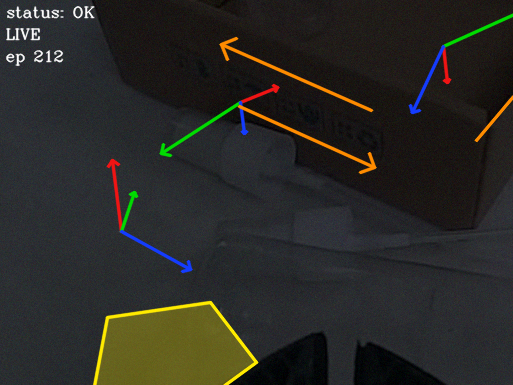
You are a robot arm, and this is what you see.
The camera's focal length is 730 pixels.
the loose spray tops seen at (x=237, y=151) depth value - 25.4 centimetres
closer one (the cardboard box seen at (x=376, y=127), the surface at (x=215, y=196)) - the cardboard box seen at (x=376, y=127)
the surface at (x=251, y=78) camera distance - 25.0 centimetres
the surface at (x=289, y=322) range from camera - 22.4 centimetres
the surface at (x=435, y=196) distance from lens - 22.9 centimetres
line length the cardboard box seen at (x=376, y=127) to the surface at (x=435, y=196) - 3.0 centimetres
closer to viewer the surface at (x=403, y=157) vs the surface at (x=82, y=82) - the surface at (x=403, y=157)
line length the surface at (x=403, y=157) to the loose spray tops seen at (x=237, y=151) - 5.9 centimetres
